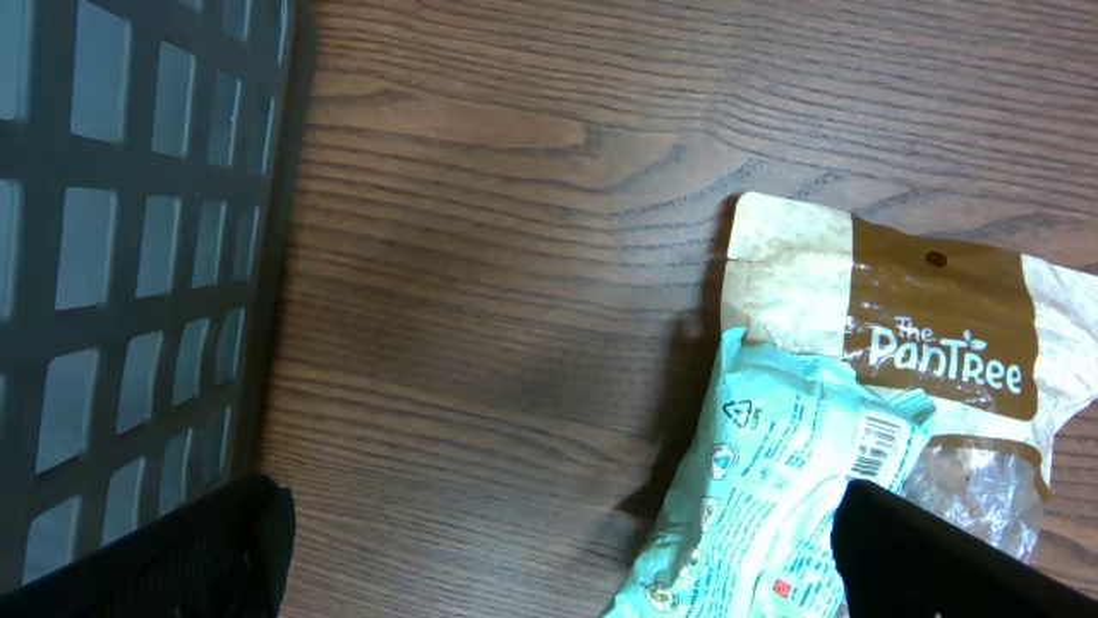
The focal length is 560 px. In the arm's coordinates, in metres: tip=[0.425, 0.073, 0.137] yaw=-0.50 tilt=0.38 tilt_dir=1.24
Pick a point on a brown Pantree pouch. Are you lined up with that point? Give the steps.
Brown Pantree pouch: pixel (954, 318)
Going straight down, the gripper lands at: (571, 361)
Error right in the picture ≈ 0.137 m
Error up in the picture ≈ 0.023 m
Picture right, in the arm's axes = (cos(yaw), sin(yaw)) = (cos(-0.50), sin(-0.50)) = (0.878, -0.479)
Picture up, in the arm's axes = (-sin(yaw), cos(yaw)) = (0.479, 0.878)
Move = error right × picture right + error up × picture up = 0.137 × (0.878, -0.479) + 0.023 × (0.479, 0.878) = (0.131, -0.045) m
New position = tip + move = (0.425, 0.073) + (0.131, -0.045) = (0.556, 0.028) m
Distance to move = √(0.131² + (-0.045)²) = 0.139 m
Lined up (within 0.02 m)? 0.139 ≥ 0.02, so no
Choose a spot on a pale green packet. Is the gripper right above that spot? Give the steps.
Pale green packet: pixel (798, 435)
Going straight down, the gripper lands at: (571, 361)
Error right in the picture ≈ 0.076 m
Error up in the picture ≈ -0.013 m
Picture right, in the arm's axes = (cos(yaw), sin(yaw)) = (cos(-0.50), sin(-0.50)) = (0.878, -0.479)
Picture up, in the arm's axes = (-sin(yaw), cos(yaw)) = (0.479, 0.878)
Move = error right × picture right + error up × picture up = 0.076 × (0.878, -0.479) + (-0.013) × (0.479, 0.878) = (0.061, -0.048) m
New position = tip + move = (0.425, 0.073) + (0.061, -0.048) = (0.486, 0.025) m
Distance to move = √(0.061² + (-0.048)²) = 0.078 m
Lined up (within 0.02 m)? 0.078 ≥ 0.02, so no
